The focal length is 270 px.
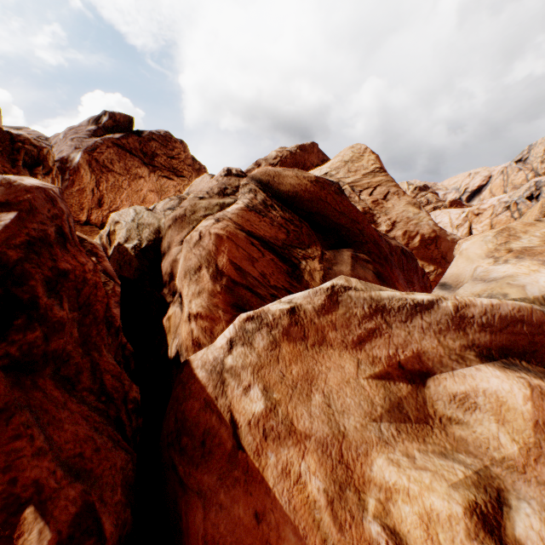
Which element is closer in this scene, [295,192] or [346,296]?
[346,296]

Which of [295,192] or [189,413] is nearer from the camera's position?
[189,413]

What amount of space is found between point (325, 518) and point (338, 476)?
488mm

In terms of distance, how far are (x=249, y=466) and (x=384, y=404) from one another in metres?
2.23

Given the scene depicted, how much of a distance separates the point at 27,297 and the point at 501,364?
21.9 ft

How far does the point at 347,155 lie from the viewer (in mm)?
45031

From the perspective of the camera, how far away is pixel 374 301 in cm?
476

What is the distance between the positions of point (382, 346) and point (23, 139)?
15455 millimetres

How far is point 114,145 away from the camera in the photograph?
97.7ft

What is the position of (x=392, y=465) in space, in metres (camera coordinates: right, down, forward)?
(1.65, 2.64, 3.73)

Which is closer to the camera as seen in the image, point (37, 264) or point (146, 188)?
point (37, 264)

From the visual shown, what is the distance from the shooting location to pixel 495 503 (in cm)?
322

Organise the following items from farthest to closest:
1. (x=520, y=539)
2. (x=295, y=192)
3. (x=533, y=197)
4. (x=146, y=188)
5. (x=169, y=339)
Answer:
(x=533, y=197) > (x=146, y=188) > (x=295, y=192) > (x=169, y=339) > (x=520, y=539)

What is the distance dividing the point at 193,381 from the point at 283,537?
245 centimetres

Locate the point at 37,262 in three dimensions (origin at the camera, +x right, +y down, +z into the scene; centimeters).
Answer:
(-345, -14, 400)

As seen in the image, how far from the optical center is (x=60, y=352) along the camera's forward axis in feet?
13.8

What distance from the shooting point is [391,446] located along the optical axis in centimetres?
385

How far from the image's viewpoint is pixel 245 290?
7.77 metres

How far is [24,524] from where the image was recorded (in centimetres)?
230

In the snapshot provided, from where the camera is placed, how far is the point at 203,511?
3.86 m

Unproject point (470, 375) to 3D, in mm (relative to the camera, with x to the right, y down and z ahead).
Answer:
(2834, 1481, 3900)

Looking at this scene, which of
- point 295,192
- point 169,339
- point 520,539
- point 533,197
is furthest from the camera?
point 533,197

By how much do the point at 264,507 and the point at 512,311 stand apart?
14.5 feet
